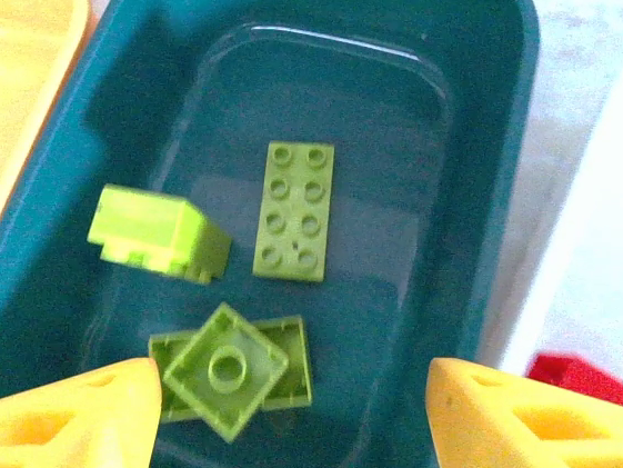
### When a scanner sweeps this picture from top to bottom, does it reach the lime green lego located at (153, 232) later than the lime green brick located at (228, 369)?
no

### Suppose you tipped the photo onto its side so its top edge faced right. Which of the lime green lego located at (153, 232) or the lime green brick located at (228, 369) would sit nearer the right edge?
the lime green lego

